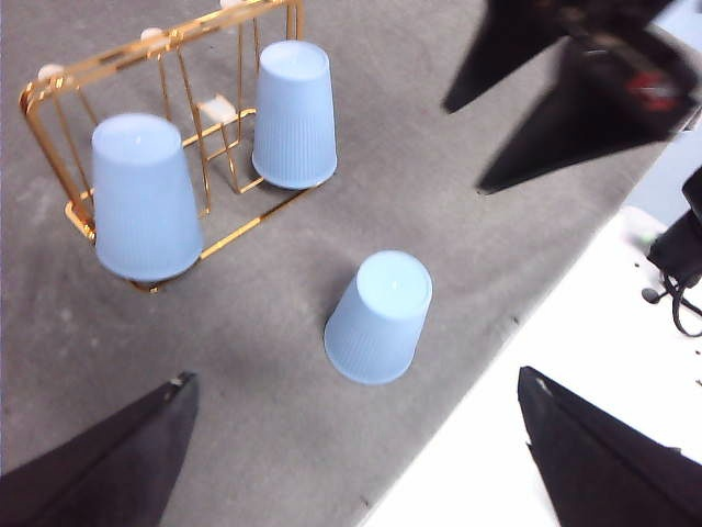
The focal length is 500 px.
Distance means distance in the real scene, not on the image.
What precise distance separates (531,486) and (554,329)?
152 mm

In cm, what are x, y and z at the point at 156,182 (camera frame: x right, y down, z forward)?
(-13.8, -5.5, 33.9)

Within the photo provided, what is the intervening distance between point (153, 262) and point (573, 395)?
350 millimetres

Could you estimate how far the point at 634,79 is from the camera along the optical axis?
19.1 centimetres

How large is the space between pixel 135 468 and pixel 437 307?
0.405 meters

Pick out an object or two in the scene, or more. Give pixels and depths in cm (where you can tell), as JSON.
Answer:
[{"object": "cupholder", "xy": [66, 144]}, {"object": "loose cup", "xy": [381, 316], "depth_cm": 33.0}]

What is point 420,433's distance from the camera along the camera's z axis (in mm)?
416

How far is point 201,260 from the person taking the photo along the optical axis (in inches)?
18.48

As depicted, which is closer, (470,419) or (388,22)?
(470,419)

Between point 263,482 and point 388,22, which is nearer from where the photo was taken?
point 263,482

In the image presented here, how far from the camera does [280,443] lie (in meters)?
0.395

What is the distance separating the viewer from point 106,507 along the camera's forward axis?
3.40 inches

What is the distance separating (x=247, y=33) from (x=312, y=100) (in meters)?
0.308

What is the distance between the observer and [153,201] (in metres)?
0.348

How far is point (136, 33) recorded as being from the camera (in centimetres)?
61.9

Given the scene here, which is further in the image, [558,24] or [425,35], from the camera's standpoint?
[425,35]

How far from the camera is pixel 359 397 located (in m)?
0.424

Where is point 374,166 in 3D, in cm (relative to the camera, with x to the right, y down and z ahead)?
(1.7, -11.2, 56.8)
